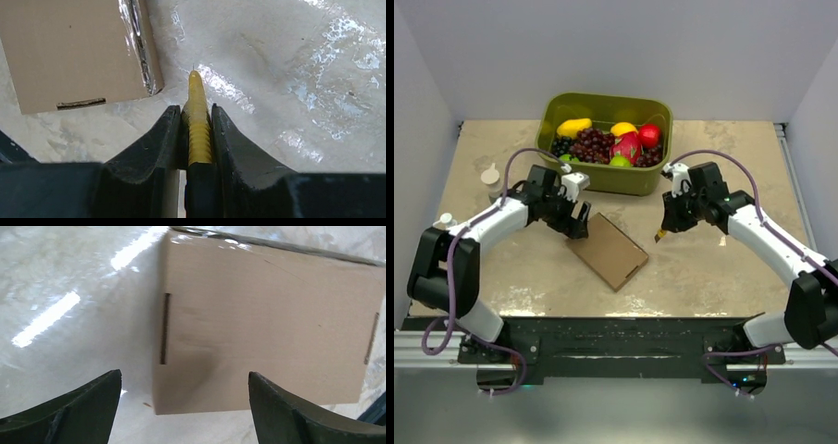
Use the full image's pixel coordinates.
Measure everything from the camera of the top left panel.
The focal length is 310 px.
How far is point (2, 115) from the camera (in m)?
0.329
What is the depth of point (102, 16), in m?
0.241
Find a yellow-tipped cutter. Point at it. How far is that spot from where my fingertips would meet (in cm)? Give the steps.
Where the fingertips would meet: at (196, 112), depth ≈ 14.9 cm
Yellow-tipped cutter: at (198, 117), depth ≈ 12.9 cm
Forward = object depth − fingertip depth = 12.9 − 14.9 = -2.0 cm
Right of the fingertips ≈ 0.1 cm
Down from the fingertips ≈ 0.0 cm
Straight-line distance = √(forward² + right² + down²) = √((-2.0)² + 0.1² + 0.0²) = 2.0 cm
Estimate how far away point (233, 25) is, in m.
0.251
